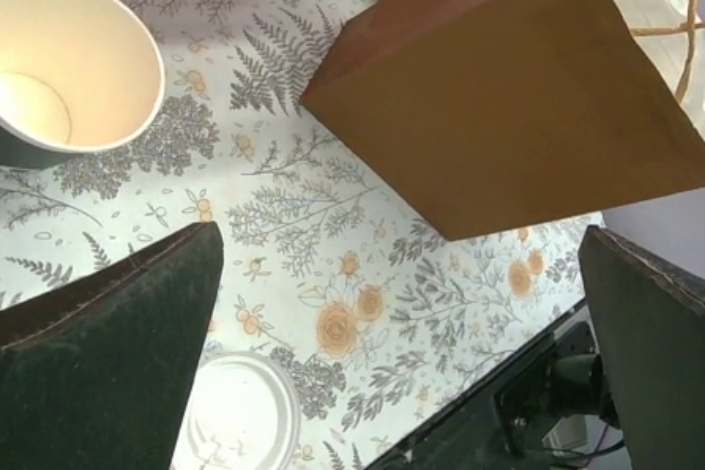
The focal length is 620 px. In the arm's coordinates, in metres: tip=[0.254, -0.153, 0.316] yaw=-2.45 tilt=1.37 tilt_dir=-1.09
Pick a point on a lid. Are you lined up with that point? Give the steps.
Lid: pixel (242, 415)
Where the gripper would land if lowered vertically: (25, 343)
Offset right in the picture ≈ 0.139 m
Offset up in the picture ≈ -0.035 m
Picture right, in the arm's axes = (cos(yaw), sin(yaw)) = (cos(-2.45), sin(-2.45)) = (-0.770, -0.638)
Picture up, in the arm's axes = (-sin(yaw), cos(yaw)) = (0.638, -0.770)
Move = offset right * picture right + offset up * picture up = 0.139 * (-0.770, -0.638) + (-0.035) * (0.638, -0.770) = (-0.129, -0.062) m
Goal = tip + move = (0.254, -0.153) + (-0.129, -0.062) = (0.125, -0.215) m
Length of the move = sqrt((-0.129)^2 + (-0.062)^2) = 0.143 m
Lined up (within 0.02 m)? 0.143 >= 0.02, so no
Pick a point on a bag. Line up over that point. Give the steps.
Bag: pixel (540, 81)
Where the gripper would land if lowered vertically: (25, 343)
Offset right in the picture ≈ 0.218 m
Offset up in the picture ≈ 0.175 m
Picture right, in the arm's axes = (cos(yaw), sin(yaw)) = (cos(-2.45), sin(-2.45)) = (-0.770, -0.638)
Picture up, in the arm's axes = (-sin(yaw), cos(yaw)) = (0.638, -0.770)
Move = offset right * picture right + offset up * picture up = 0.218 * (-0.770, -0.638) + 0.175 * (0.638, -0.770) = (-0.056, -0.274) m
Goal = tip + move = (0.254, -0.153) + (-0.056, -0.274) = (0.198, -0.427) m
Length of the move = sqrt((-0.056)^2 + (-0.274)^2) = 0.280 m
Lined up to begin with (within 0.02 m)? 0.280 >= 0.02, so no
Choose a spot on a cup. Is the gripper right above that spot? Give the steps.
Cup: pixel (60, 65)
Where the gripper would land if lowered vertically: (25, 343)
Offset right in the picture ≈ -0.028 m (as if seen from straight overhead; perspective puts the point's pixel right of the landing spot)
Offset up in the picture ≈ 0.150 m
Picture right, in the arm's axes = (cos(yaw), sin(yaw)) = (cos(-2.45), sin(-2.45)) = (-0.770, -0.638)
Picture up, in the arm's axes = (-sin(yaw), cos(yaw)) = (0.638, -0.770)
Move = offset right * picture right + offset up * picture up = -0.028 * (-0.770, -0.638) + 0.150 * (0.638, -0.770) = (0.117, -0.098) m
Goal = tip + move = (0.254, -0.153) + (0.117, -0.098) = (0.371, -0.251) m
Length of the move = sqrt(0.117^2 + (-0.098)^2) = 0.153 m
Lined up (within 0.02 m)? 0.153 >= 0.02, so no
